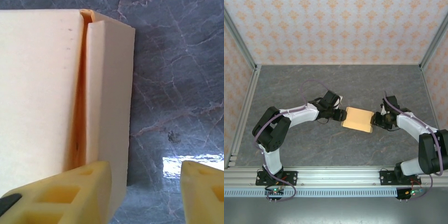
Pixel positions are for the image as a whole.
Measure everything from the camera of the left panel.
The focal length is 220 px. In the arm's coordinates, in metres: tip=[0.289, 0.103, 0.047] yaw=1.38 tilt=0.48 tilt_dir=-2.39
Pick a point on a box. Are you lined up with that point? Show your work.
Box: pixel (25, 90)
Spot straight below the gripper: (167, 140)
Error right in the picture: about -0.047 m
Error up in the picture: about 0.035 m
Picture right, in the arm's axes = (cos(yaw), sin(yaw)) = (cos(1.38), sin(1.38)) = (0.190, 0.982)
Picture up, in the arm's axes = (-sin(yaw), cos(yaw)) = (-0.982, 0.190)
Move = error right * picture right + error up * picture up = -0.047 * (0.190, 0.982) + 0.035 * (-0.982, 0.190) = (-0.043, -0.040) m
New position = tip + move = (0.289, 0.103) + (-0.043, -0.040) = (0.246, 0.063) m
Length of the move = sqrt((-0.043)^2 + (-0.040)^2) = 0.059 m
Lined up (within 0.02 m)? 0.059 >= 0.02, so no
